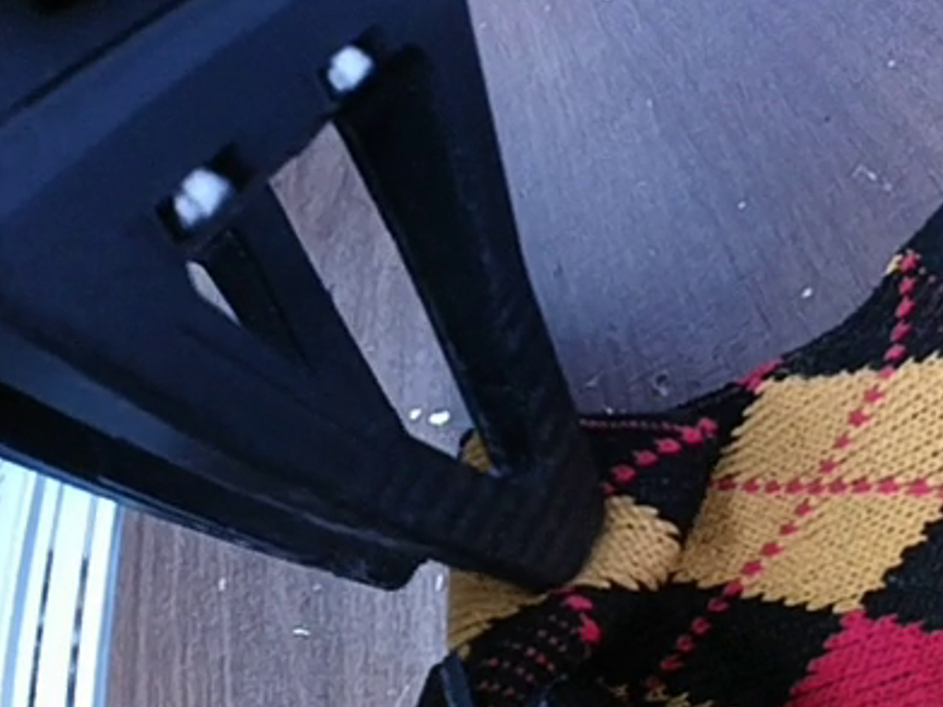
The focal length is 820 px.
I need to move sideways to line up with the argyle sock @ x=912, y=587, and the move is 4.5 cm to the right.
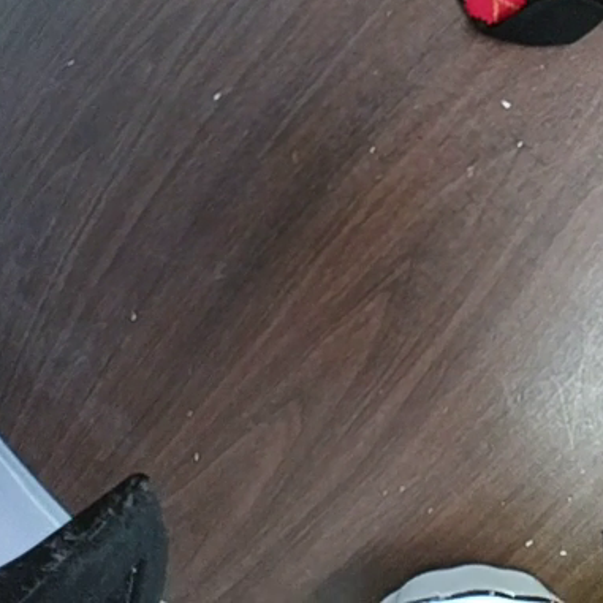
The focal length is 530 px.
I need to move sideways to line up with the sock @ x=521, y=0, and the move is 7.0 cm to the right.
